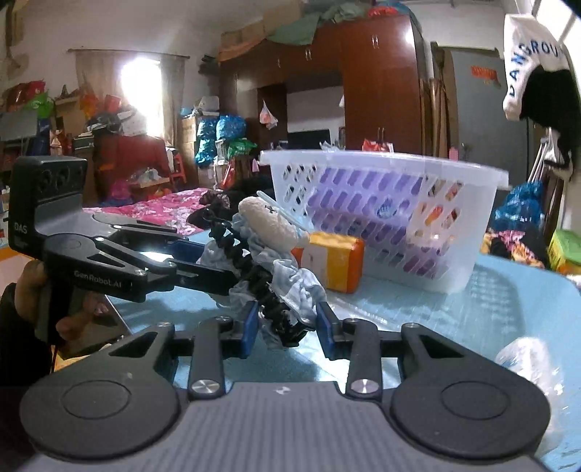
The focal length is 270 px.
**Question:** I'd like the distance from the camera to the orange packet. (in m) Tell me briefly. Not visible? Then just say 'null'.
**Answer:** The depth is 0.25 metres.

**Question:** depth of the table located at (x=508, y=312)
(in m) Tell me briefly. Not visible? Then just say 'null'.
**Answer:** Roughly 0.19 metres from the viewpoint.

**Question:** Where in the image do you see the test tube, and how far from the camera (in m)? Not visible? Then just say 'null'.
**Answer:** null

